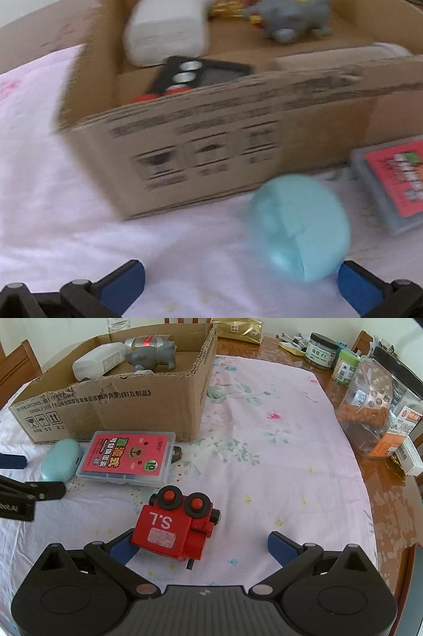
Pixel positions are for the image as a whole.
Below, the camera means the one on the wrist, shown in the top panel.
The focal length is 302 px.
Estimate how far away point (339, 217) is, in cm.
13.6
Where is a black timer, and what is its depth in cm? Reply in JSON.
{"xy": [196, 75], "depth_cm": 19.9}
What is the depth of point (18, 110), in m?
0.228
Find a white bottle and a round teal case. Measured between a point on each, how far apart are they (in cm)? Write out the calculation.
White bottle: at (163, 27), depth ≈ 19.7 cm
Round teal case: at (299, 227), depth ≈ 13.2 cm
Difference in the image plane ≈ 16.2 cm
Depth difference = 19.7 - 13.2 = 6.5 cm
Total distance = sqrt(difference in the image plane^2 + depth difference^2) = sqrt(16.2^2 + 6.5^2) = 17.5 cm
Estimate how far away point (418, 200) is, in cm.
14.6
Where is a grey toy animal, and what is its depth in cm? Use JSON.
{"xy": [294, 16], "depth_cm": 21.6}
